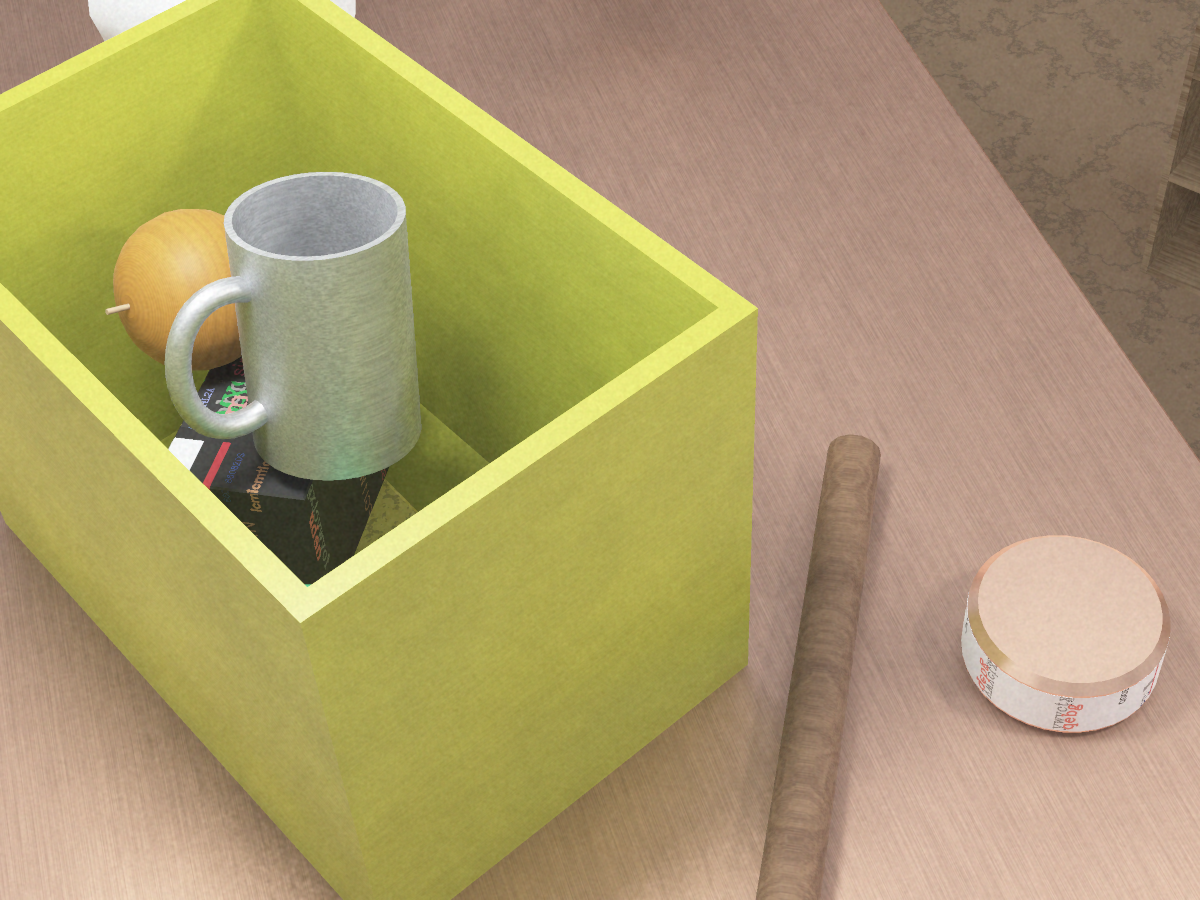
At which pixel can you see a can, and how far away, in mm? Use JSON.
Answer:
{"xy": [1065, 633], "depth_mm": 813}

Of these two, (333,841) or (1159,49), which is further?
(1159,49)

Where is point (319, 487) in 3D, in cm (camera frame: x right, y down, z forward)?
(-11.5, 1.5, 79.5)

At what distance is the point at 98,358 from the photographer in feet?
2.920

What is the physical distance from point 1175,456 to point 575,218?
35.1 centimetres

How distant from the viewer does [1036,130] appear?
2.327 metres

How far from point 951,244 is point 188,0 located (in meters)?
0.420

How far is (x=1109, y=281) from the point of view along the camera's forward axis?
2.153 m

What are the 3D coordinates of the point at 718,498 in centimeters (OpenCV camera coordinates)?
(4.6, 1.9, 74.6)

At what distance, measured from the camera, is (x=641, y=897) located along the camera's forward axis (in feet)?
2.557

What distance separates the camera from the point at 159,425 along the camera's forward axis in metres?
0.943

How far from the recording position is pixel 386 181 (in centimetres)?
84.8

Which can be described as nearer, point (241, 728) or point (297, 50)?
point (241, 728)

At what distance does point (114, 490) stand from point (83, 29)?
0.563m

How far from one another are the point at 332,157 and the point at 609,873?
0.342m

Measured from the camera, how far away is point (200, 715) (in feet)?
2.649

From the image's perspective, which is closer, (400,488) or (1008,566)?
(1008,566)

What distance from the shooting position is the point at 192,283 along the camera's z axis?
790mm
